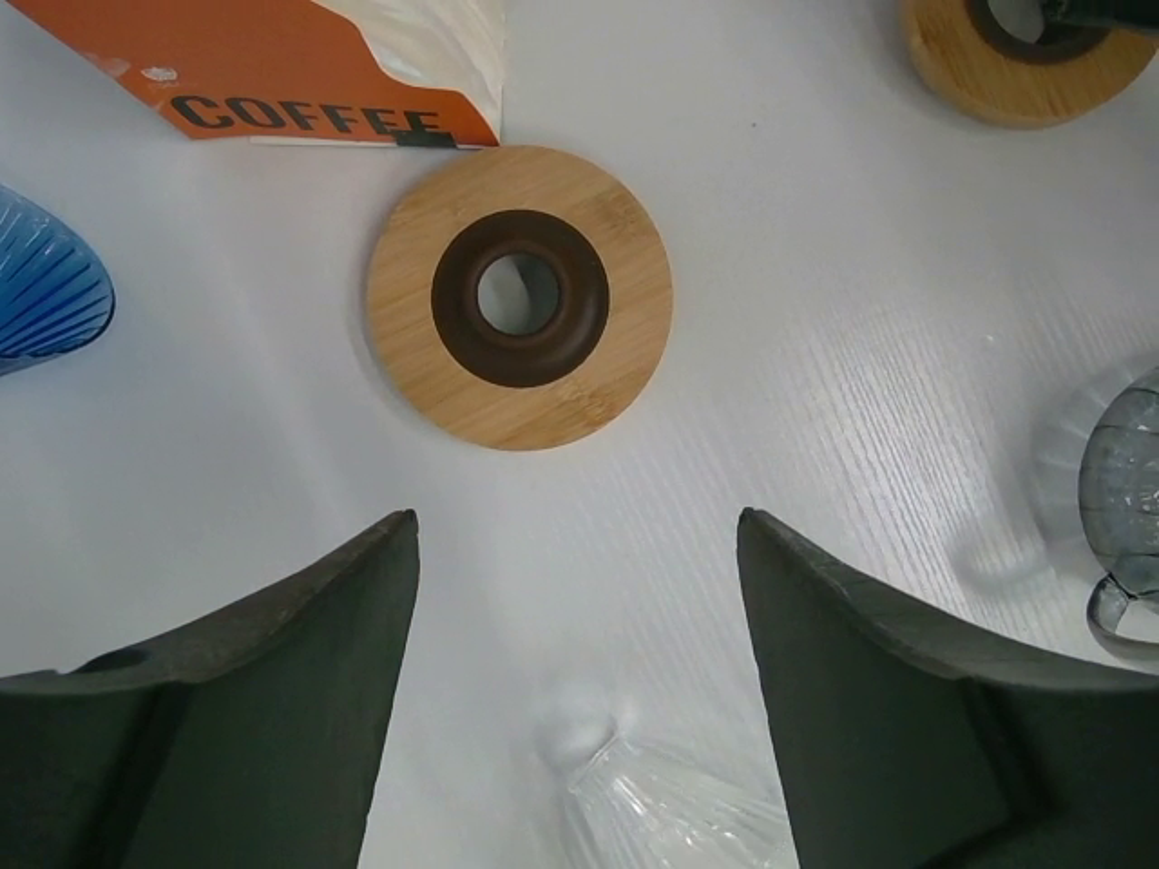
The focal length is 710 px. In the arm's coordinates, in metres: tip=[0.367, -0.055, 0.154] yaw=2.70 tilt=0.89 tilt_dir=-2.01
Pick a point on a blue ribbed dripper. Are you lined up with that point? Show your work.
Blue ribbed dripper: at (46, 279)
Spot straight below the gripper: (583, 486)
Error right in the picture: about -0.212 m
Error up in the picture: about 0.082 m
Picture right, in the arm's axes = (cos(yaw), sin(yaw)) = (cos(2.70), sin(2.70)) = (-0.904, 0.427)
Picture up, in the arm's axes = (-sin(yaw), cos(yaw)) = (-0.427, -0.904)
Move = error right * picture right + error up * picture up = -0.212 * (-0.904, 0.427) + 0.082 * (-0.427, -0.904) = (0.157, -0.165) m
New position = tip + move = (0.367, -0.055) + (0.157, -0.165) = (0.524, -0.220) m
Length of the move = sqrt(0.157^2 + (-0.165)^2) = 0.228 m
Lined up (within 0.02 m)? 0.228 >= 0.02, so no
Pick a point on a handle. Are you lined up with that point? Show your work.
Handle: at (1103, 612)
Spot straight below the gripper: (583, 486)
Error right in the picture: about 0.195 m
Error up in the picture: about -0.047 m
Picture right, in the arm's axes = (cos(yaw), sin(yaw)) = (cos(2.70), sin(2.70)) = (-0.904, 0.427)
Picture up, in the arm's axes = (-sin(yaw), cos(yaw)) = (-0.427, -0.904)
Move = error right * picture right + error up * picture up = 0.195 * (-0.904, 0.427) + (-0.047) * (-0.427, -0.904) = (-0.156, 0.126) m
New position = tip + move = (0.367, -0.055) + (-0.156, 0.126) = (0.211, 0.071) m
Length of the move = sqrt((-0.156)^2 + 0.126^2) = 0.201 m
Lined up (within 0.02 m)? 0.201 >= 0.02, so no
